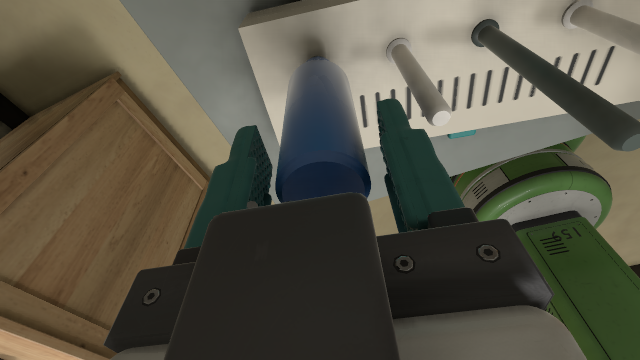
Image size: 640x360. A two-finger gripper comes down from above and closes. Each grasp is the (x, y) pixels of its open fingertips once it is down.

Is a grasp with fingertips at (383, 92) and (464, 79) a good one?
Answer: Yes

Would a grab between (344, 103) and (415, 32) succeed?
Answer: No

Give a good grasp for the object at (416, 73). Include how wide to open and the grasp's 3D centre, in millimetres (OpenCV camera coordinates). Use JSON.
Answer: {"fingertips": [[376, 114], [474, 59]], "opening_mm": 57, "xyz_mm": [57, -51, 170]}

